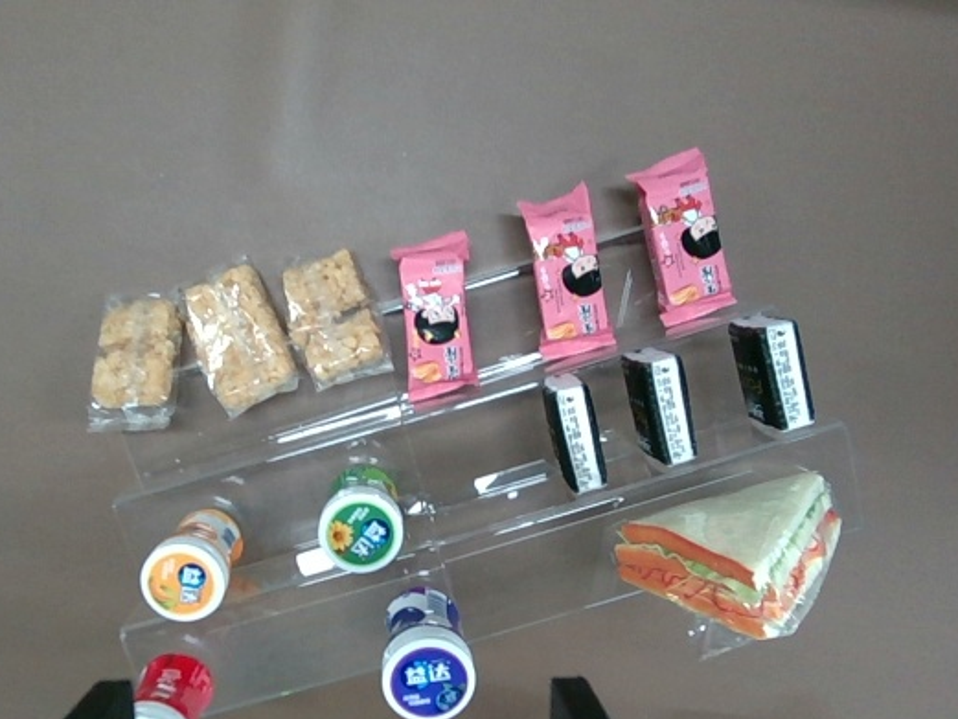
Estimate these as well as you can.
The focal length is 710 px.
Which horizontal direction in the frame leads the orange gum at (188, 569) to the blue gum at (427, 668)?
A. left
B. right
B
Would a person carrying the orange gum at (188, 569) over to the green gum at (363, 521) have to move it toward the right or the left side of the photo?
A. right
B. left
A
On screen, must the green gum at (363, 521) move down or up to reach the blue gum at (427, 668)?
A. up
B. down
B
